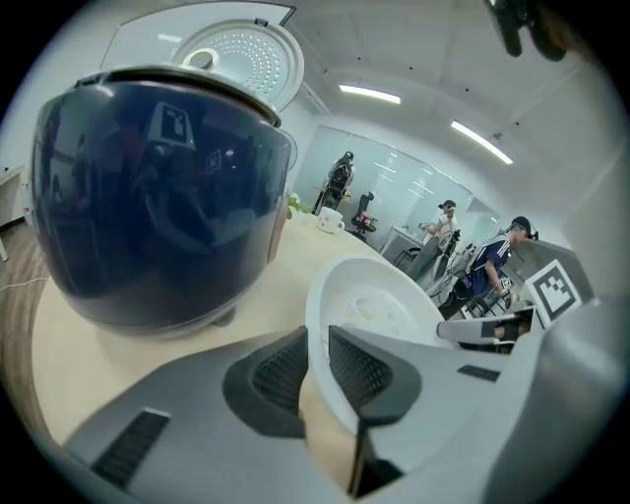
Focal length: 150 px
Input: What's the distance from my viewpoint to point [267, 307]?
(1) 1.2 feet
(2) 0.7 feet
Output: 2
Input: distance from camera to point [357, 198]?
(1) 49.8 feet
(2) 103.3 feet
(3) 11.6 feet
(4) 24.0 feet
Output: 3
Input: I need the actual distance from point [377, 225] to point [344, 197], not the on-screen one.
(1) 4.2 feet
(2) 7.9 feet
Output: 1
